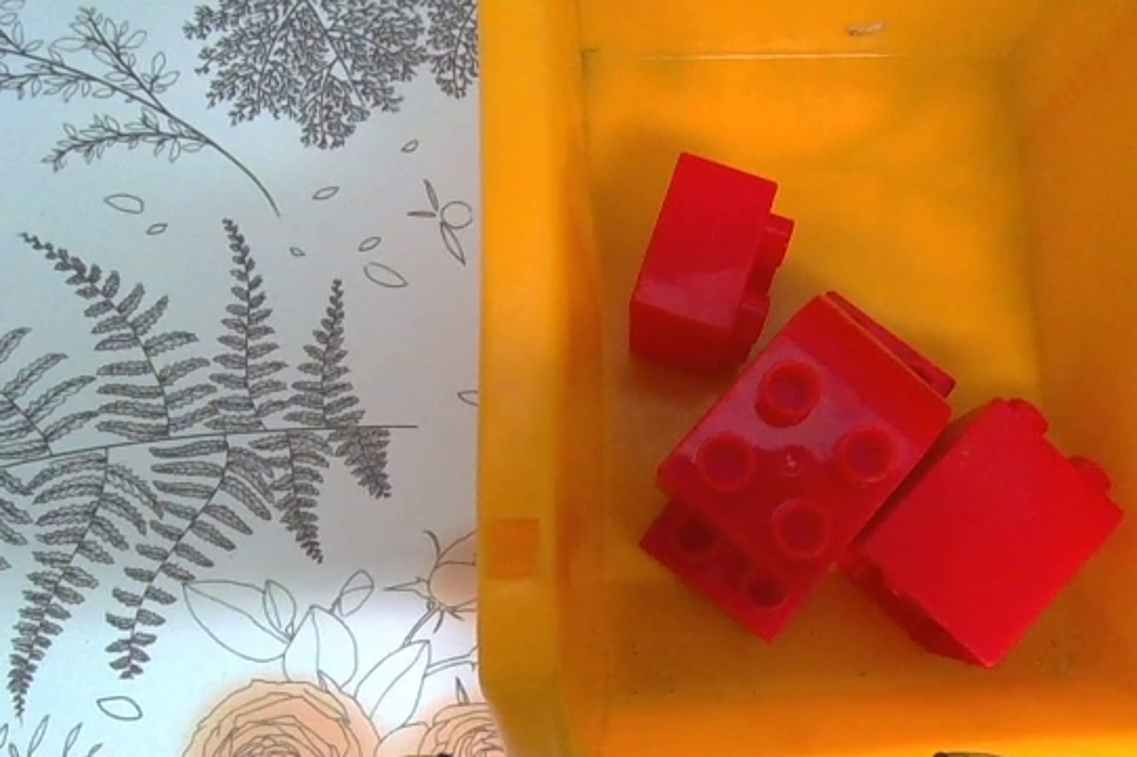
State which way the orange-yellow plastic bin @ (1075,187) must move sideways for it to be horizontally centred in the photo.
left
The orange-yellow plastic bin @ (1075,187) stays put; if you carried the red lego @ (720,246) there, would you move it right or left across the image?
right
